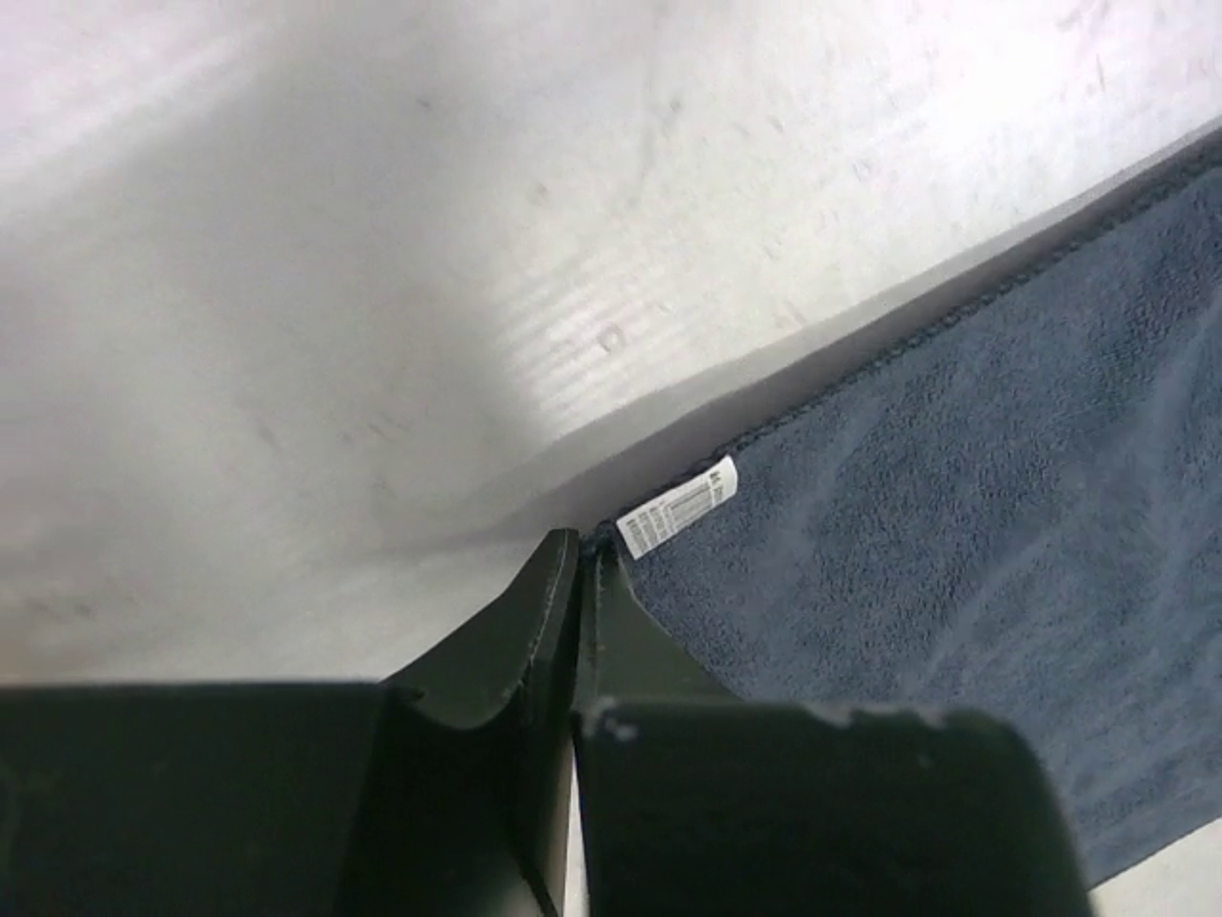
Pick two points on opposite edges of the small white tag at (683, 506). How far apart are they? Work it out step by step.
Actual size ≈ 2.6 cm
Edges: (627, 539), (736, 476)
Size in the image = √((736 − 627)² + (539 − 476)²) = 126 px
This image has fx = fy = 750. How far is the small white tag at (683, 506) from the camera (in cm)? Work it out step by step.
Depth = focal length × actual size / size in the image = 750 × 2.6 / 126 = 15.5 cm
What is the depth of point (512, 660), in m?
0.085
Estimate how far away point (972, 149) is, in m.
0.142
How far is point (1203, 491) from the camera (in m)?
0.199
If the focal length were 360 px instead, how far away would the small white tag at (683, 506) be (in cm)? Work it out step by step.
Depth = focal length × actual size / size in the image = 360 × 2.6 / 126 = 7.4 cm
